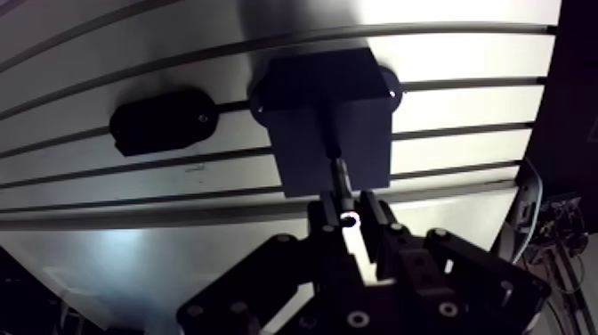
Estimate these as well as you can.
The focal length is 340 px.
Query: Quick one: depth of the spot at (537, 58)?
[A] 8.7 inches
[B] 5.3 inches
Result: [A]
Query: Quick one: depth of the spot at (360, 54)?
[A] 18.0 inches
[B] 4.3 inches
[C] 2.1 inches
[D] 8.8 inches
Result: [D]
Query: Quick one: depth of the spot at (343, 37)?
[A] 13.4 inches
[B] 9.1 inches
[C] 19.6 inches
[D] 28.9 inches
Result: [B]
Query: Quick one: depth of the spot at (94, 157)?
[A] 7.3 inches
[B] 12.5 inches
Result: [B]
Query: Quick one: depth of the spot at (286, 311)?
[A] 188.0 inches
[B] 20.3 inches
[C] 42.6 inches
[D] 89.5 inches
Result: [B]
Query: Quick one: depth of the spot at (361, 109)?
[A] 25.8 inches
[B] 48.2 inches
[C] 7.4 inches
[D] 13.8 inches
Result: [C]
